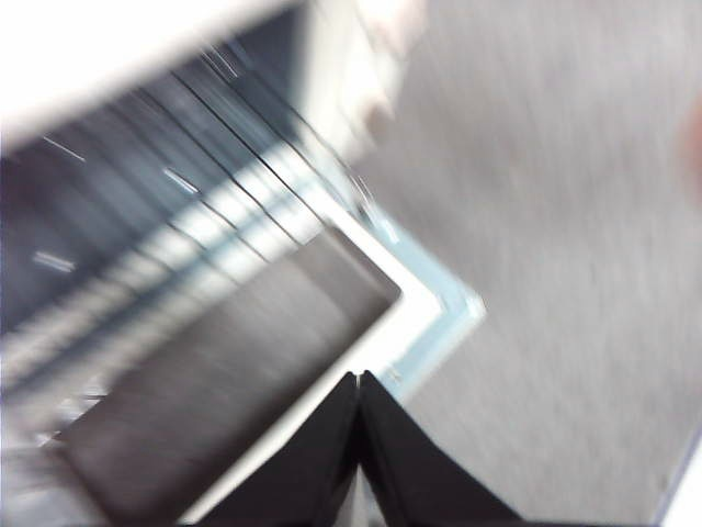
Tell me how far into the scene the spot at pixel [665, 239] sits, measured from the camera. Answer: 18.1 inches.
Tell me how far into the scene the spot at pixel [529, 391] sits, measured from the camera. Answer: 14.7 inches.
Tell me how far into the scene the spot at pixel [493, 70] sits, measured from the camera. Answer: 20.3 inches.
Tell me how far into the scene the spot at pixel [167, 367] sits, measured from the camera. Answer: 13.1 inches.
